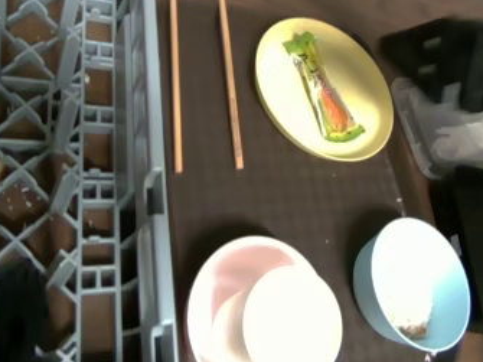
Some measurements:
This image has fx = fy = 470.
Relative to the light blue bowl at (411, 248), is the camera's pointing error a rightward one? no
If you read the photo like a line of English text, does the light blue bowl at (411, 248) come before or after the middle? after
